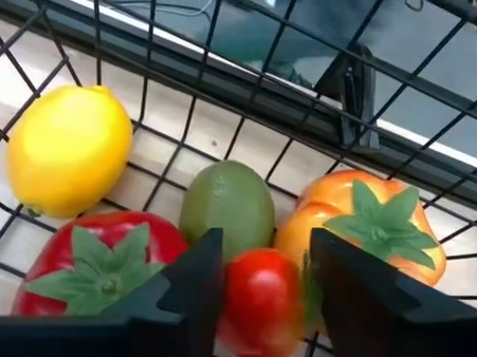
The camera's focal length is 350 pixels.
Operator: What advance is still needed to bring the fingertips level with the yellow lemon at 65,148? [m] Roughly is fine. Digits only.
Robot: 0.05
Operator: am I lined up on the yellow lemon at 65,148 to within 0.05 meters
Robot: no
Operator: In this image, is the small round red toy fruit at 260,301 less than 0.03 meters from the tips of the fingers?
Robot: yes
